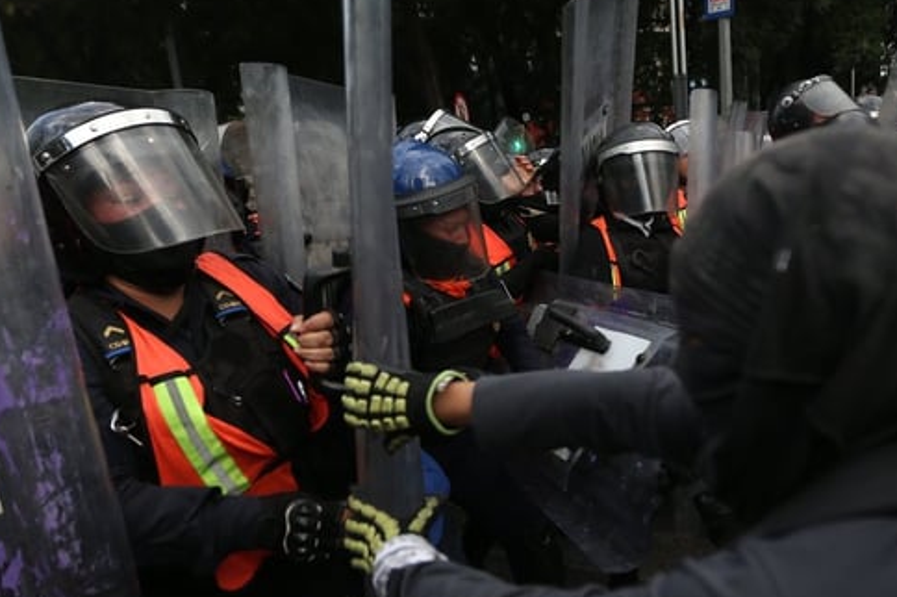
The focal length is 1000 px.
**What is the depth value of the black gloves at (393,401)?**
121.7 cm

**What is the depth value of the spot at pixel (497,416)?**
125.7 cm

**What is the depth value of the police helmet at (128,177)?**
140.9 cm

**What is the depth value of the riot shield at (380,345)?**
126.3 cm

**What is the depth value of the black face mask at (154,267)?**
144.1 cm

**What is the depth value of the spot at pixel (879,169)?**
78.4 cm

